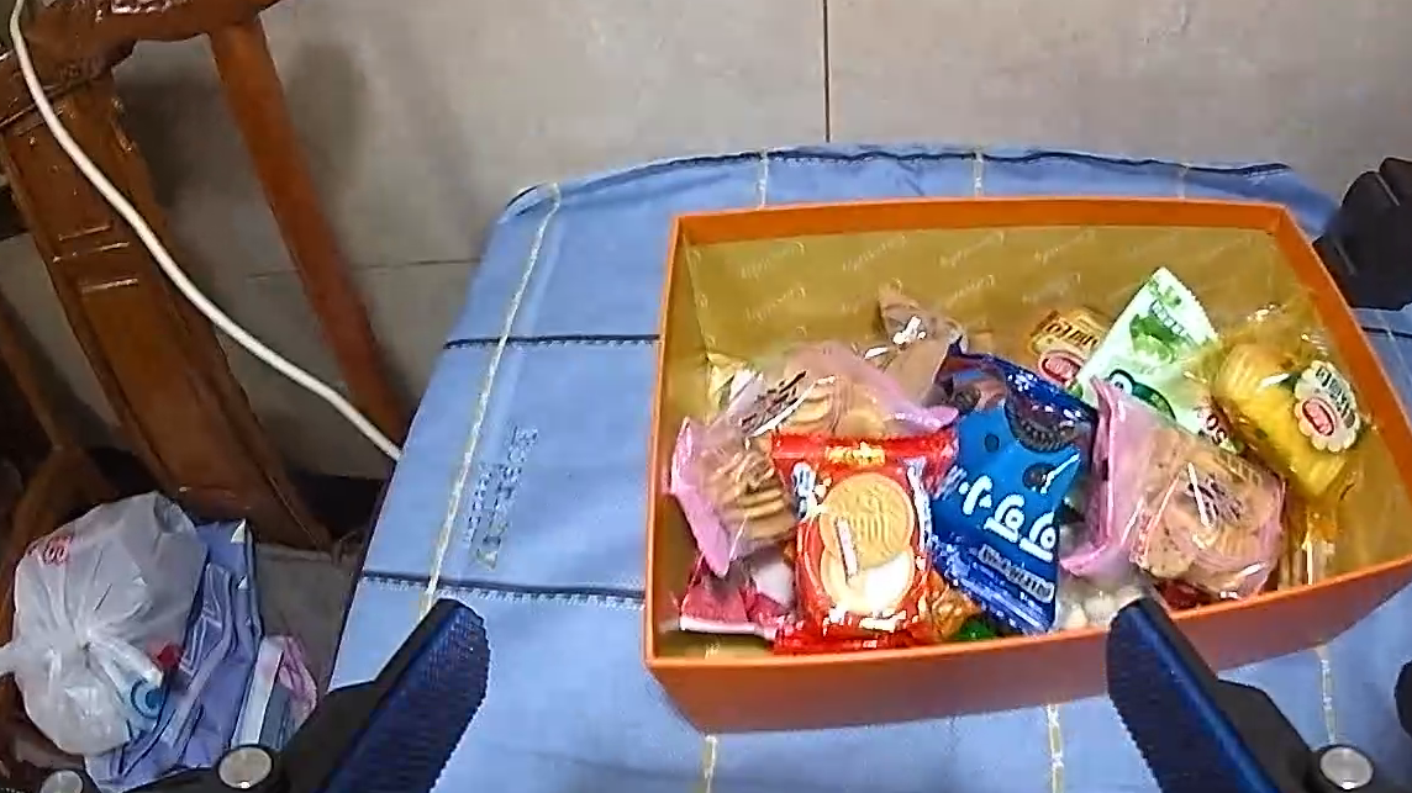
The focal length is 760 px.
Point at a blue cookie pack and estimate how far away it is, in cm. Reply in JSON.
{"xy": [1026, 433], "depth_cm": 26.8}
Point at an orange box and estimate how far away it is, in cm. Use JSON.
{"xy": [758, 283], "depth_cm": 39.6}
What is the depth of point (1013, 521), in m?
0.263
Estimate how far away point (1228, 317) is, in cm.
40.5
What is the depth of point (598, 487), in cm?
40.2
